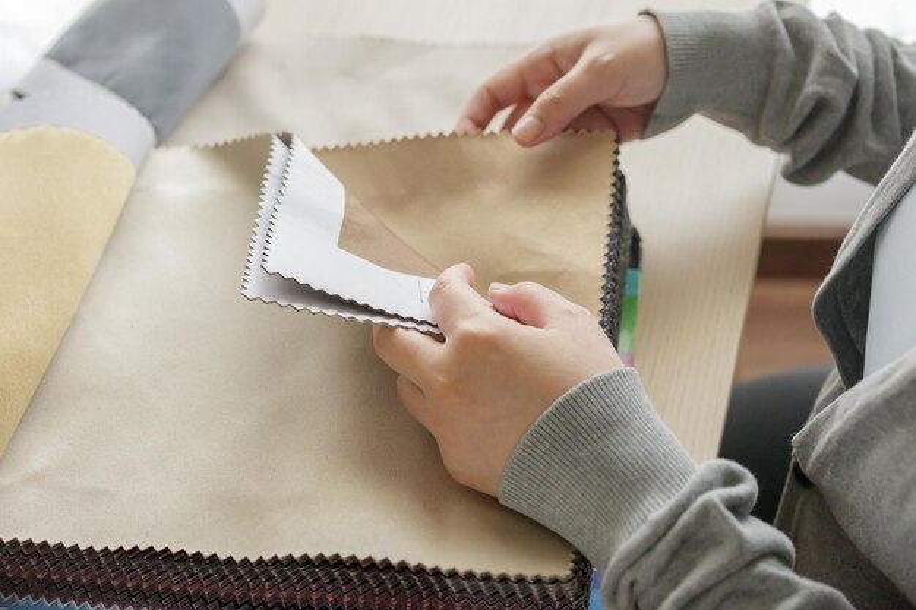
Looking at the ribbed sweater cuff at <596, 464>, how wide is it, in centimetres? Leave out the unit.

8.5

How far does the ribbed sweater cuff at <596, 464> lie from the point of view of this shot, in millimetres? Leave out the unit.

872

